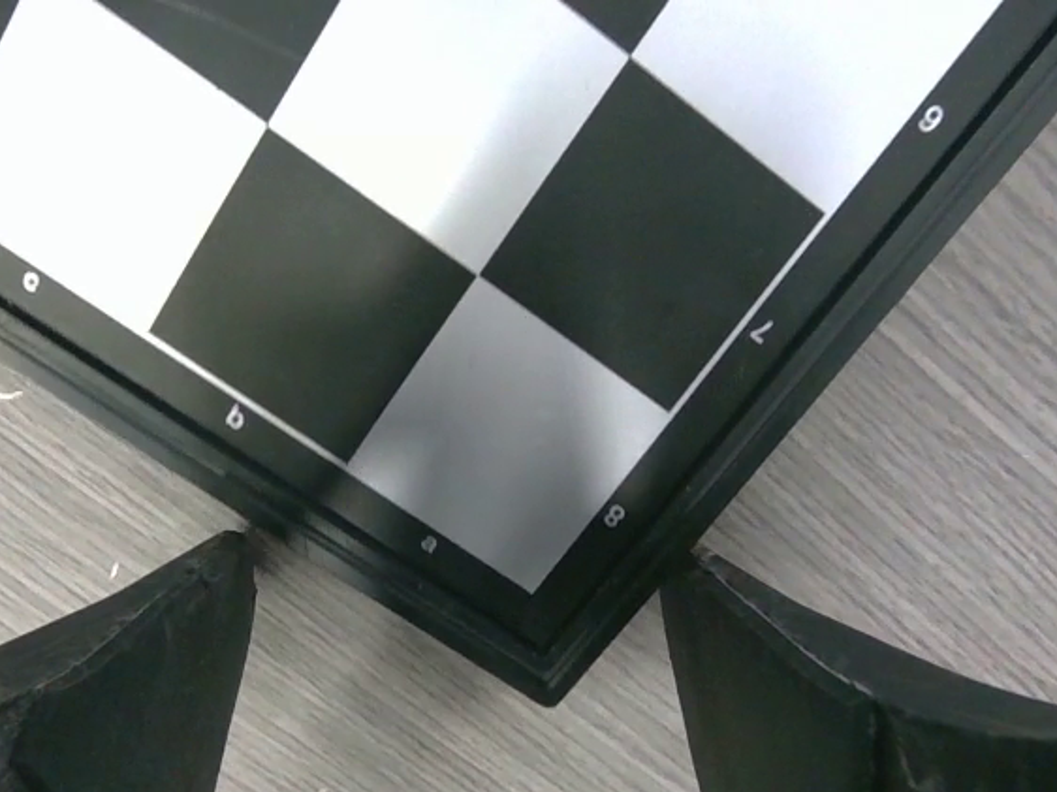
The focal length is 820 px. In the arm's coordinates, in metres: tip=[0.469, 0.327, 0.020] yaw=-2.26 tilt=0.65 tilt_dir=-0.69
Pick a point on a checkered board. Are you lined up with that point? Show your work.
Checkered board: pixel (444, 215)
Where the gripper would land if lowered straight down: (454, 560)
Offset right in the picture ≈ -0.001 m
Offset up in the picture ≈ 0.059 m
Picture right, in the arm's axes = (cos(yaw), sin(yaw)) = (cos(-2.26), sin(-2.26)) = (-0.636, -0.772)
Picture up, in the arm's axes = (-sin(yaw), cos(yaw)) = (0.772, -0.636)
Move = offset right × picture right + offset up × picture up = -0.001 × (-0.636, -0.772) + 0.059 × (0.772, -0.636) = (0.046, -0.037) m
New position = tip + move = (0.469, 0.327) + (0.046, -0.037) = (0.515, 0.290) m
Distance to move = √(0.046² + (-0.037)²) = 0.059 m
Lined up (within 0.02 m)? 0.059 ≥ 0.02, so no
